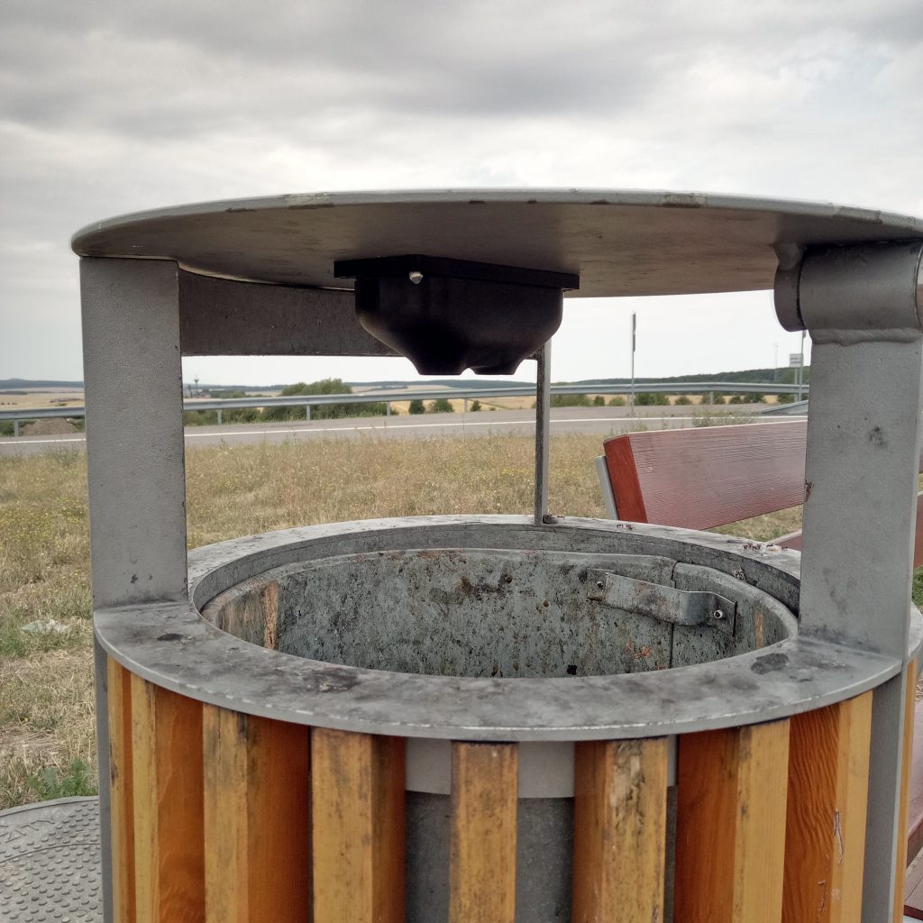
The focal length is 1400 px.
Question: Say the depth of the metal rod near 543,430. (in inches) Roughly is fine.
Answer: 43 inches

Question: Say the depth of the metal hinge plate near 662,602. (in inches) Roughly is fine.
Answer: 40 inches

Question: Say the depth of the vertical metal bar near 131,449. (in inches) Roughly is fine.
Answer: 34 inches

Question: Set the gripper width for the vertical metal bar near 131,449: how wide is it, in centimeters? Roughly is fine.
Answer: 6 centimeters

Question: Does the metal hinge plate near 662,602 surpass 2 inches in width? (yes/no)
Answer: no

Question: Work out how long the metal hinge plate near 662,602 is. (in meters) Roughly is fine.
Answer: 0.11 meters

